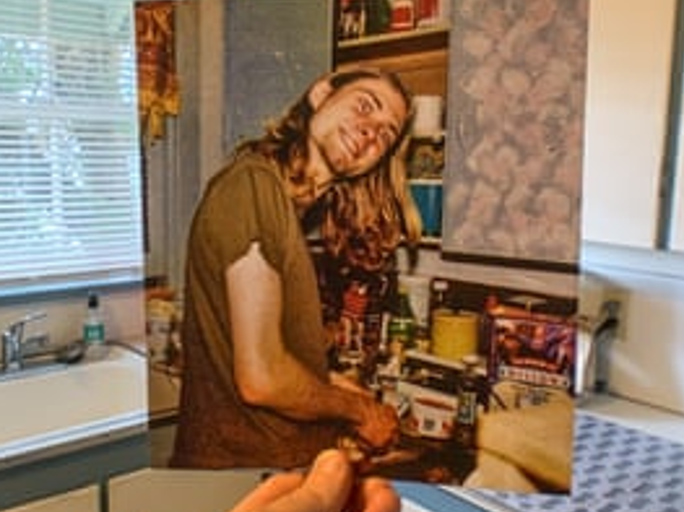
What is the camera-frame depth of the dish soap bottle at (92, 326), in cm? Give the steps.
Edges: (93, 293), (93, 358)
Physical span across the view ≈ 18.1 cm
Span in the image = 358 − 293 = 65 px
Focal length ≈ 710 px
Depth = focal length × physical span / span in the image = 710 × 18.1 / 65 = 197.7 cm
